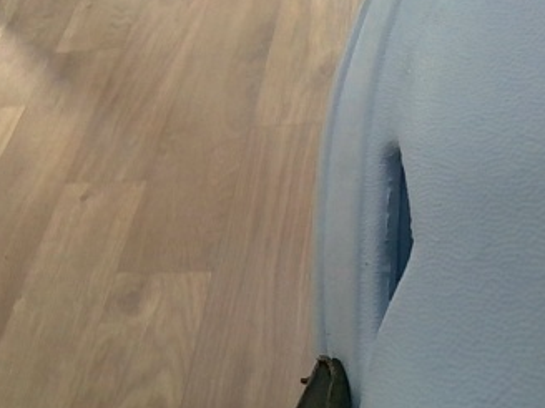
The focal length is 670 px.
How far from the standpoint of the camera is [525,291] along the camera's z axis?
69 millimetres

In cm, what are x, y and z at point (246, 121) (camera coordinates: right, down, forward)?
(-2.9, -9.4, 77.6)

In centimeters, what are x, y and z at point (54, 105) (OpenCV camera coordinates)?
(-28.7, -13.0, 89.2)

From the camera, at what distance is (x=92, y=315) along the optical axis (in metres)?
0.665

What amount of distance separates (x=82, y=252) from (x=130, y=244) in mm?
57

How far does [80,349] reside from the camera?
2.107 ft

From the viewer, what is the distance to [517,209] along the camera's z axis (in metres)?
0.072

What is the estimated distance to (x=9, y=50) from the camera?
99.3 centimetres

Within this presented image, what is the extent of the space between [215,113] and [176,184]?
0.356ft

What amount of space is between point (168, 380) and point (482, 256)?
1.820 ft

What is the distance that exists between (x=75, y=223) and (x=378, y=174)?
2.309ft

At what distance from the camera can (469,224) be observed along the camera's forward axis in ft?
0.244

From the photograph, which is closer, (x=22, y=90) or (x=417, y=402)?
(x=417, y=402)

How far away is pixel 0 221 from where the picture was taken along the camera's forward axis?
0.788 m

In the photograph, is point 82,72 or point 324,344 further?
point 82,72

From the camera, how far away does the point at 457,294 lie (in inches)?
2.83

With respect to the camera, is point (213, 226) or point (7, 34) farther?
point (7, 34)

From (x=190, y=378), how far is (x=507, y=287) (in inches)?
21.53

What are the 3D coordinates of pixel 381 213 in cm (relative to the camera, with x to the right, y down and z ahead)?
(1.4, 0.1, 8.7)

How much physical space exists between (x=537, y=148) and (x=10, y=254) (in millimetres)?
753

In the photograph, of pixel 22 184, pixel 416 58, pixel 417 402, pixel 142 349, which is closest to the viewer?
pixel 417 402

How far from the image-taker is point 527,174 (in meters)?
0.073

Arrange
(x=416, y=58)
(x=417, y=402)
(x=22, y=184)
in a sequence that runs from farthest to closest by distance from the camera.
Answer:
(x=22, y=184), (x=416, y=58), (x=417, y=402)
